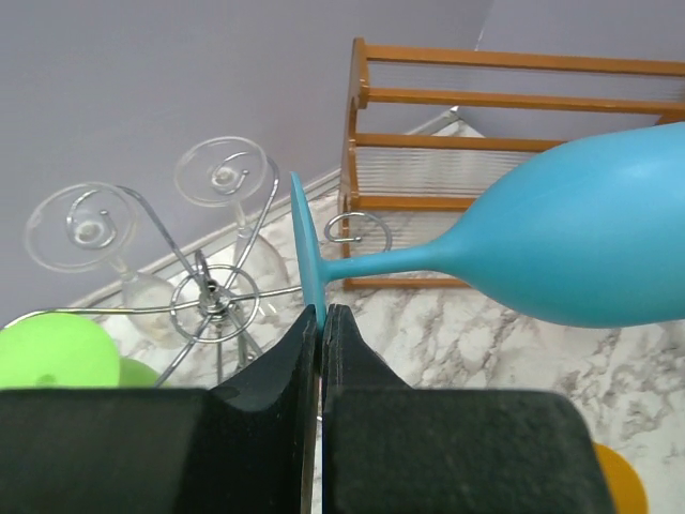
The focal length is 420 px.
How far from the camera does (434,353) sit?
61.2cm

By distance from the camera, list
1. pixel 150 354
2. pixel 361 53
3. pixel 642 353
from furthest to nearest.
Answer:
1. pixel 642 353
2. pixel 150 354
3. pixel 361 53

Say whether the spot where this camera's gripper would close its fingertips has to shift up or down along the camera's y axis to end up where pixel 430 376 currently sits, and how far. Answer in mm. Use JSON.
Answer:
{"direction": "down", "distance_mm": 142}

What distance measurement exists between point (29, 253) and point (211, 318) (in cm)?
39.3

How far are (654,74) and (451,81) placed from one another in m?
0.268

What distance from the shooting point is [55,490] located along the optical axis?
0.095 feet

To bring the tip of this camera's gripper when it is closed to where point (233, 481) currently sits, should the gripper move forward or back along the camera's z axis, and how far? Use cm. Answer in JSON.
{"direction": "back", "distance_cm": 10.7}

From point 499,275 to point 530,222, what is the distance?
0.022 metres

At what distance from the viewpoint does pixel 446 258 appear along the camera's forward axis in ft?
0.515

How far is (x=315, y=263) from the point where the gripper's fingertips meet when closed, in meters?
0.018

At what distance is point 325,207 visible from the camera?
75.3 centimetres

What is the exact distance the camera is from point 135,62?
44.5 cm

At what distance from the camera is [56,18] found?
375 millimetres

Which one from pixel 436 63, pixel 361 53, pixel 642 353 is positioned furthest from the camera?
pixel 642 353

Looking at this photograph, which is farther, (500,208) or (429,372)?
(429,372)

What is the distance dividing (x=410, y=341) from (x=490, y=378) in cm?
12.4

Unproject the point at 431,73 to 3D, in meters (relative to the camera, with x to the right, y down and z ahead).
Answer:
(0.111, -0.246, 0.543)

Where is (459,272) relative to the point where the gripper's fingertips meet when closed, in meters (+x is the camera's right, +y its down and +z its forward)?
(0.050, -0.015, 0.010)

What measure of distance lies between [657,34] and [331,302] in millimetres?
639

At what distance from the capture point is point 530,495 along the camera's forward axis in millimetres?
28

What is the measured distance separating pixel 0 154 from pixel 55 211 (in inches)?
5.96

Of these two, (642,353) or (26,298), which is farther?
(642,353)

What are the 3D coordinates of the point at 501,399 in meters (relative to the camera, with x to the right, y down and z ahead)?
(0.012, 0.011, 0.033)

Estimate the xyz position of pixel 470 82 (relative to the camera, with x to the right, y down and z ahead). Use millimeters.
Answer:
(162, -235, 545)

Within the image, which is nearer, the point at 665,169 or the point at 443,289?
the point at 665,169

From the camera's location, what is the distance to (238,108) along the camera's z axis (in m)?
0.575

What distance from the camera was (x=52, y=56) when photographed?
0.392m
